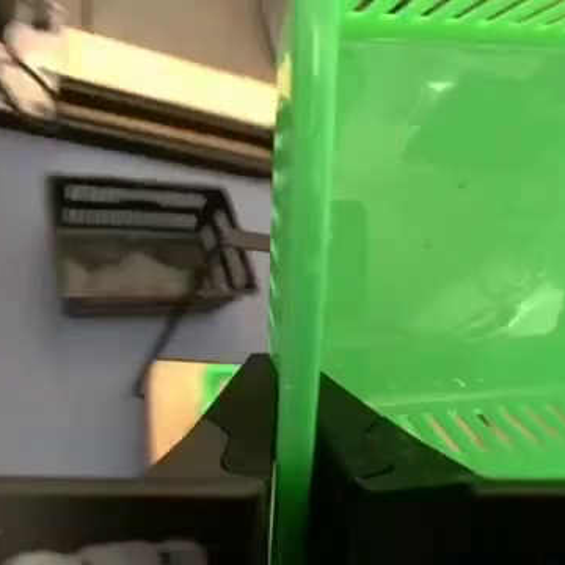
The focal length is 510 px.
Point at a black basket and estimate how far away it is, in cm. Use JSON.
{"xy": [131, 225], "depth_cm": 43.8}
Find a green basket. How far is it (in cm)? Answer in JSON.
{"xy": [496, 289], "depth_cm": 18.3}
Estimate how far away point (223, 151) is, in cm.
53.3
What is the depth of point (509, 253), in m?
0.180
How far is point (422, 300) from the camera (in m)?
0.179
